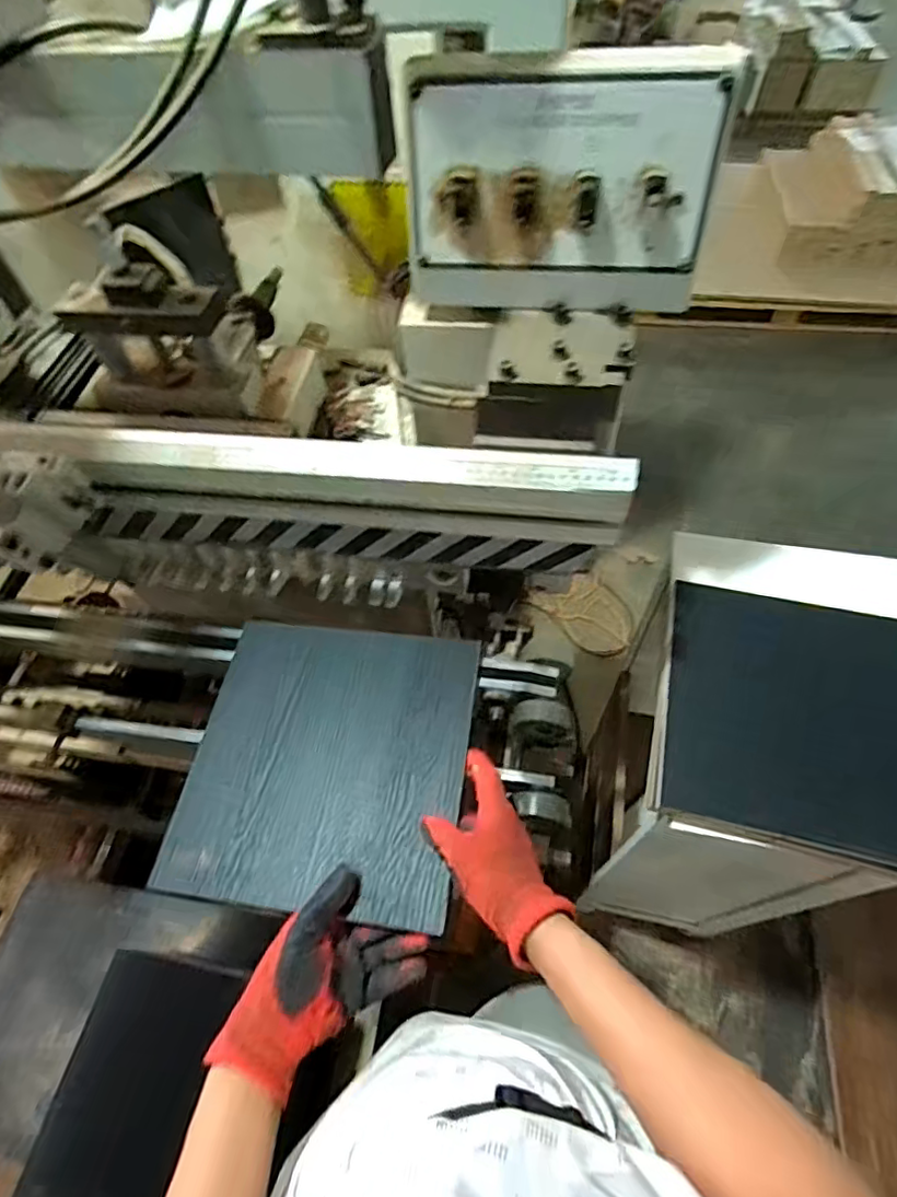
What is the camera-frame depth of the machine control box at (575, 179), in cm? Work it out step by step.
Edges: (406, 149), (727, 149)
Physical size parallel to the image plane ≈ 24.7 cm
Apparent size = 727 - 406 = 321 px
Focal length ≈ 610 px
Depth = focal length · physical size / apparent size = 610 · 24.7 / 321 = 46.9 cm
